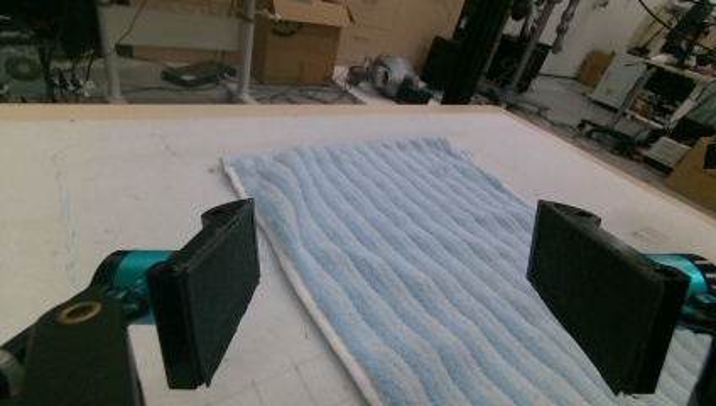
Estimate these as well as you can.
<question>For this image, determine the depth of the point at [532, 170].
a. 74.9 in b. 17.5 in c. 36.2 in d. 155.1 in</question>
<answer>b</answer>
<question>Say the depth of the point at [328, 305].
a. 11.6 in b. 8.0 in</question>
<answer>b</answer>
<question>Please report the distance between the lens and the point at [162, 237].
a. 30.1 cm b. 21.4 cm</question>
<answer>b</answer>
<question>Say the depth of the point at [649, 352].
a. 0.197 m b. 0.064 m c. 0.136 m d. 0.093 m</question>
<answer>b</answer>
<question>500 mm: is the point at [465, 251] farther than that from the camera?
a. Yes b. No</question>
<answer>b</answer>
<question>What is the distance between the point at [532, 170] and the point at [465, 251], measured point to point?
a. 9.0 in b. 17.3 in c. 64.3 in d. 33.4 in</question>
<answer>a</answer>
